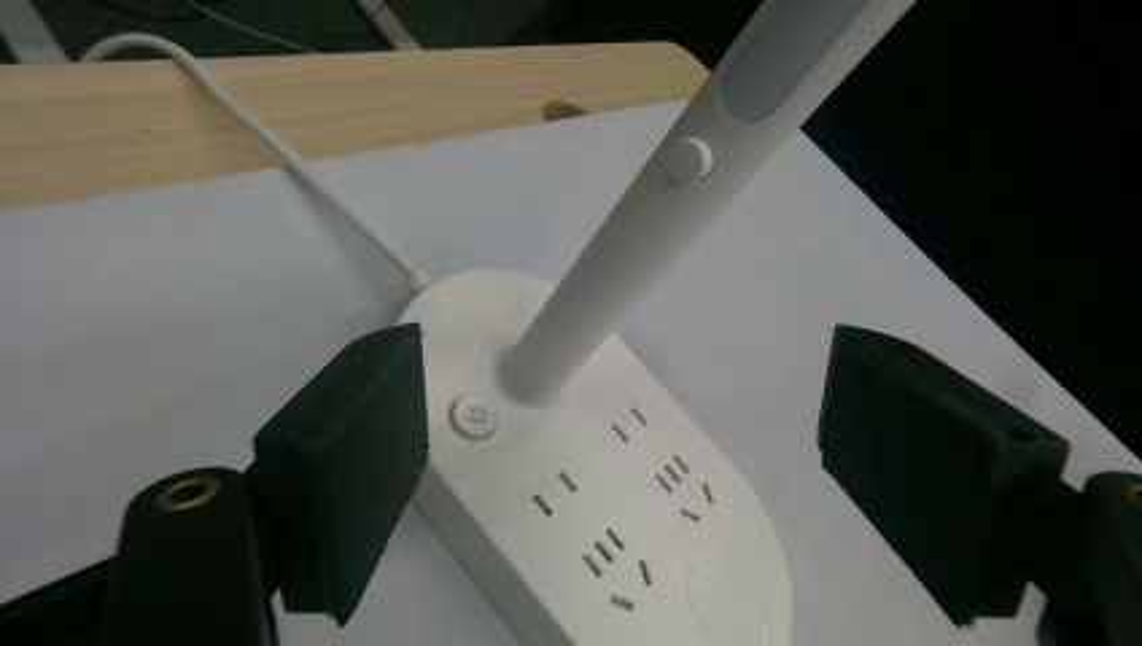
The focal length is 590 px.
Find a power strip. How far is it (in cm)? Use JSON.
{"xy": [593, 510], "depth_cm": 19.5}
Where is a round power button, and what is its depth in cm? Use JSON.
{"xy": [472, 413], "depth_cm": 19.2}
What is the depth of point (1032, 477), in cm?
6.7
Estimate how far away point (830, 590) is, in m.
0.261
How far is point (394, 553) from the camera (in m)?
0.188
